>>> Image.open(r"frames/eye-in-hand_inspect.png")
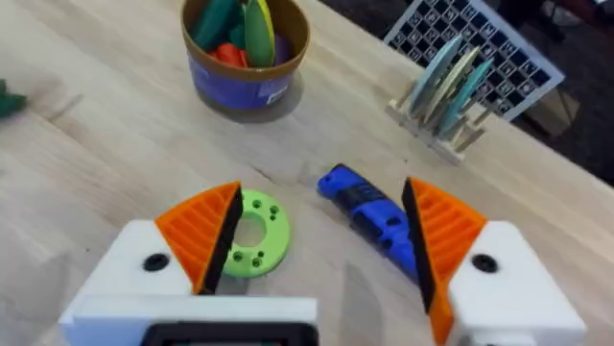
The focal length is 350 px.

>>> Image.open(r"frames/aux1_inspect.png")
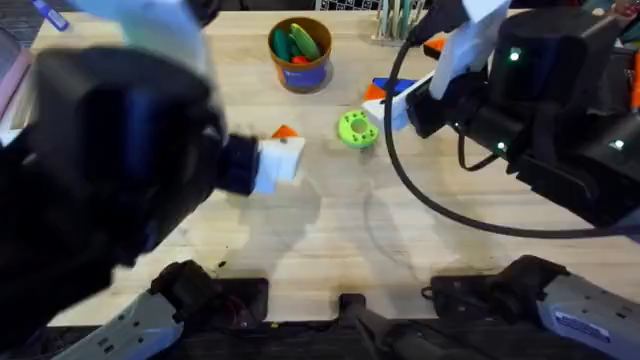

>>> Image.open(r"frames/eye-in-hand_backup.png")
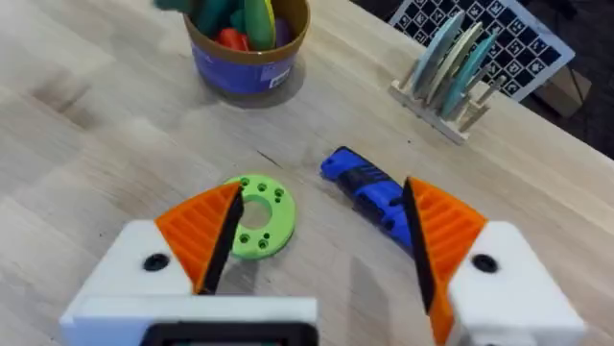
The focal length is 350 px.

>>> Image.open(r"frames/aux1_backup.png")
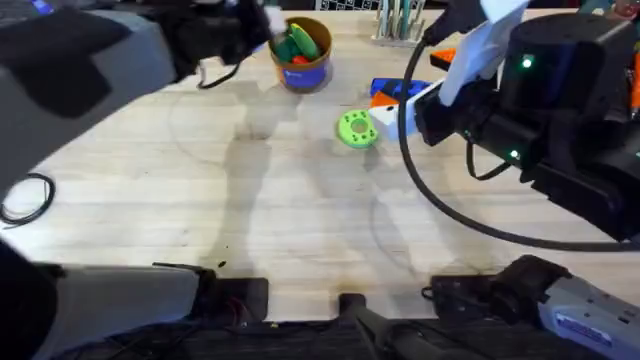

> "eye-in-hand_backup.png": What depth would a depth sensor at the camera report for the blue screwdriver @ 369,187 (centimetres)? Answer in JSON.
{"answer_cm": 38.6}
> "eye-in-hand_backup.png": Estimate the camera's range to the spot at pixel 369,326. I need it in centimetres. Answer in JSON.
{"answer_cm": 35.7}
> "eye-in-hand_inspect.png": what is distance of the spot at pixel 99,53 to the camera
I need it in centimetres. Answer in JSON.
{"answer_cm": 42.7}
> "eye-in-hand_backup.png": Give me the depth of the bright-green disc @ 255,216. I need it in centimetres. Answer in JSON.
{"answer_cm": 37.6}
